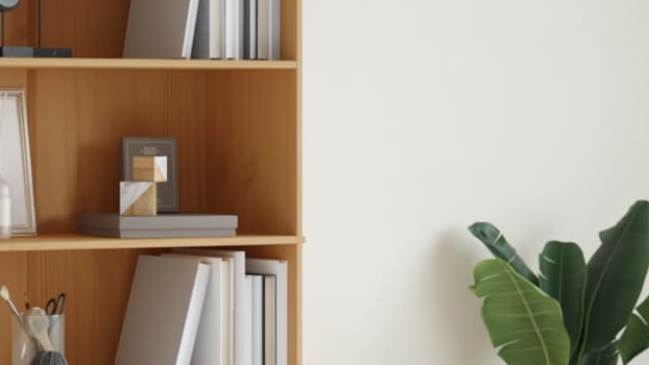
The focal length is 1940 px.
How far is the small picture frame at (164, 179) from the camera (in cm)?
441.4
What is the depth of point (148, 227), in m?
4.184
